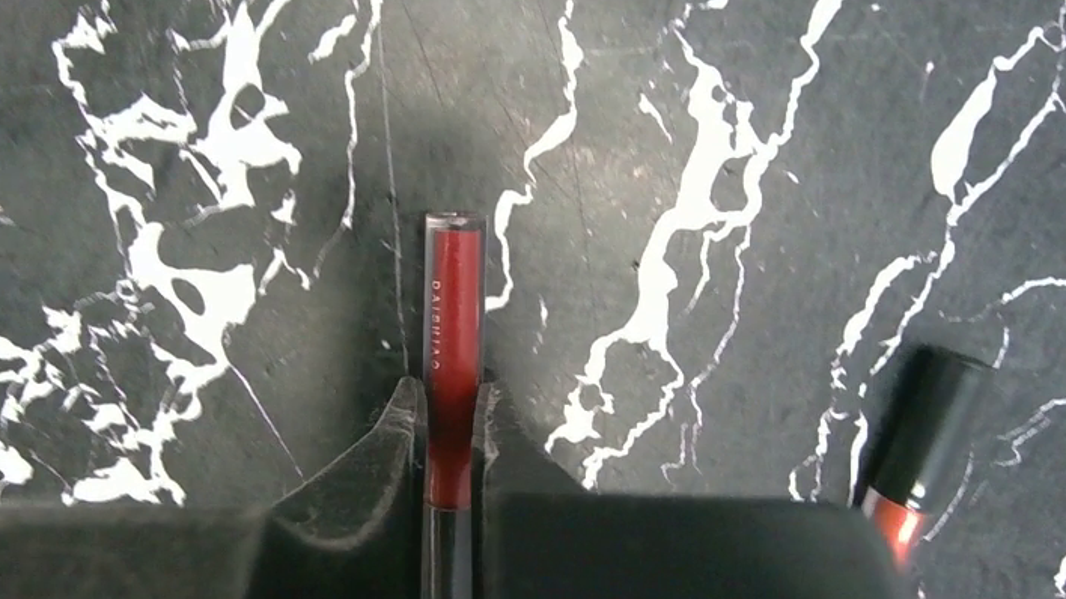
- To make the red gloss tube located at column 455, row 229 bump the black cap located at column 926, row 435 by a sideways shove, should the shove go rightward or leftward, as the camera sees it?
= rightward
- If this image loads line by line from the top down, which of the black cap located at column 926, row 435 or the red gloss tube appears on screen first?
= the red gloss tube
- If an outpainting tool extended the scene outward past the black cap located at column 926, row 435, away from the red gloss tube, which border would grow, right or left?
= right
